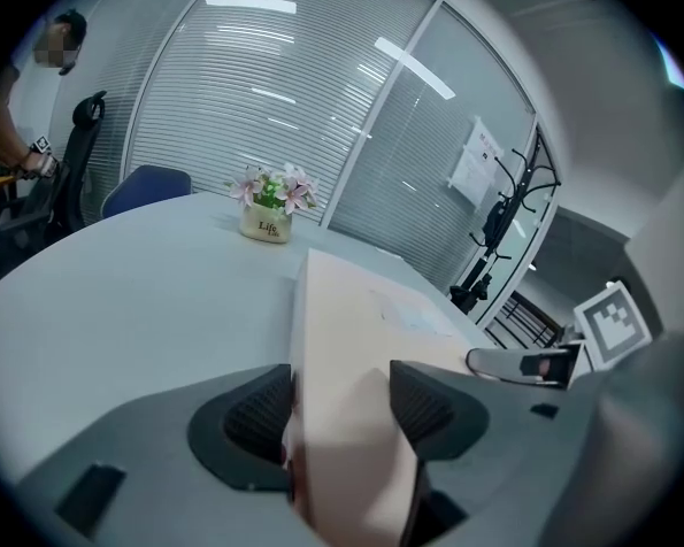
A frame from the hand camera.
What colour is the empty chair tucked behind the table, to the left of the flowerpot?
Dark blue
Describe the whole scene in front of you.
You are in an office-like room, with your gripper jaws around a pale, box-shaped object at a light-coloured table. A pot of pink and white flowers stands on the table, with chairs and a person off to the left. Behind the table are glass partitions with blinds, and a black coat stand is on the right.
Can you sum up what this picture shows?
A gripper holds a pale box-like object over a light-coloured table in an office with glass partitions, with a pot of flowers further back.
Measure the straight-line distance from the point at <328, 421> to the box at pixel <337, 362>.
1.4 in
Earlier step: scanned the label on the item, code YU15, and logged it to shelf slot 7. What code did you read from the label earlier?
YU15
How far into the scene is the box at pixel <337, 362>, counting from the camera?
3.9 in
How much farther off is the point at <412, 184> than the point at <237, 345>?
24.7 in
